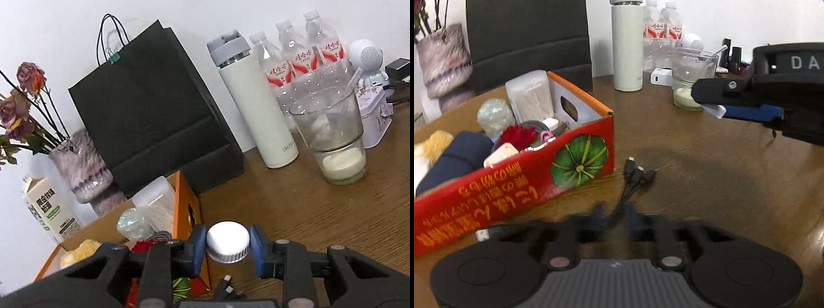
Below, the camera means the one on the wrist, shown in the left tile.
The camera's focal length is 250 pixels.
Question: closer one? the white thermos at (257, 108) / the white bottle cap at (227, 242)
Answer: white bottle cap

Question: How far should the jaws open to grab the white thermos at (257, 108) in meters?
Answer: 0.062

Question: Depth of the milk carton at (47, 207) from the viewer in meters?
Answer: 0.450

Question: I want to know how far the white bottle cap at (227, 242) is from the milk carton at (47, 207). In meters, please.
Answer: 0.520

